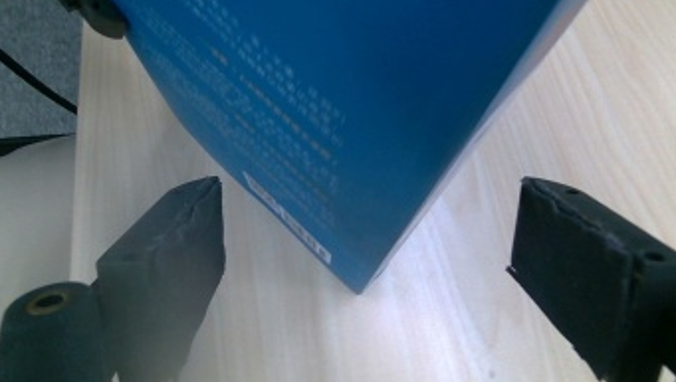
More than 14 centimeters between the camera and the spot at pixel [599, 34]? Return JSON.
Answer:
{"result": true}
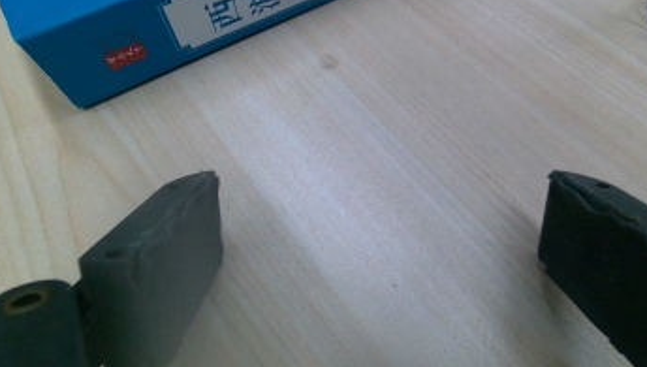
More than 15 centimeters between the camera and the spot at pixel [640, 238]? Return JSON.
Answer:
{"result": false}
